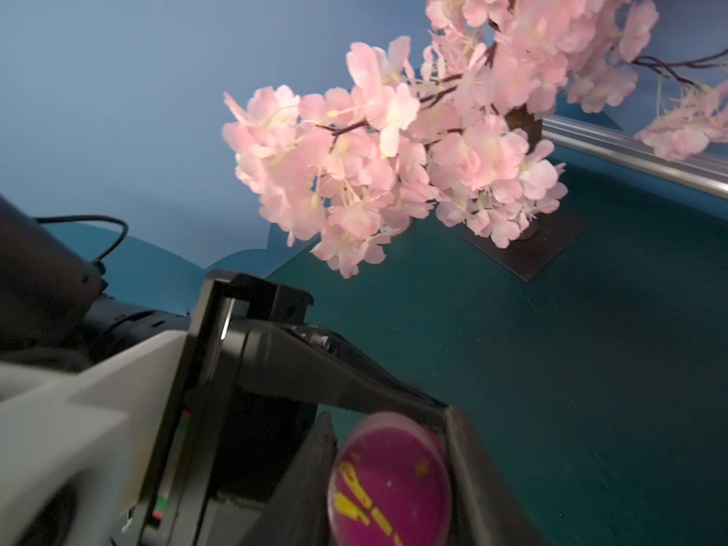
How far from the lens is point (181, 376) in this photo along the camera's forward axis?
0.114m

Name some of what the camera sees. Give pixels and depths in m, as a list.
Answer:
- paint jar (390, 482): 0.066 m

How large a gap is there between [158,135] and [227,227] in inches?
7.17

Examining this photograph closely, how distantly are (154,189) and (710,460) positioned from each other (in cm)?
79.8

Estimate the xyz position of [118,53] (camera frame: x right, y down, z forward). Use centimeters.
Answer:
(-35.2, -29.6, 45.0)

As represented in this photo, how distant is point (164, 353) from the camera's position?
4.28 inches

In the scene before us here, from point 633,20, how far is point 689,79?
10.4 cm

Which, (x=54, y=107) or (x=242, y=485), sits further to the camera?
(x=54, y=107)

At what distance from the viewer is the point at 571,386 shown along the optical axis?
1.128ft

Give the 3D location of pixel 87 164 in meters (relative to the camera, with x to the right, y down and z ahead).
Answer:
(-0.431, -0.160, 0.502)

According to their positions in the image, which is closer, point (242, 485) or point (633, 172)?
point (242, 485)

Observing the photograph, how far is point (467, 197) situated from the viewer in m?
0.235

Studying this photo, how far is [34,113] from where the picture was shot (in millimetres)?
454

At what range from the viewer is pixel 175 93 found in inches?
19.57

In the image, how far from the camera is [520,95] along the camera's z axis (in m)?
0.211

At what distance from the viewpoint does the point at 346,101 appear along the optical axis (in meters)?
0.201

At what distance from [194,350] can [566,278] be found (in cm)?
46.3

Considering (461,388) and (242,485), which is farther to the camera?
(461,388)
